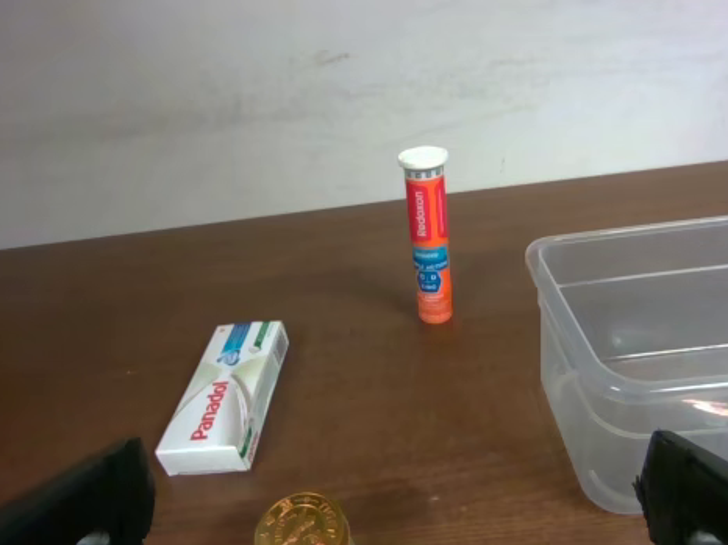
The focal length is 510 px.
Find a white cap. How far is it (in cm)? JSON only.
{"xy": [425, 156], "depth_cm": 34.1}
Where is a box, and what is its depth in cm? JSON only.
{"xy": [210, 438], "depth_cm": 29.5}
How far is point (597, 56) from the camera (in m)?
0.552
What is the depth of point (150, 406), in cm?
35.9
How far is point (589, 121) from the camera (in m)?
0.589
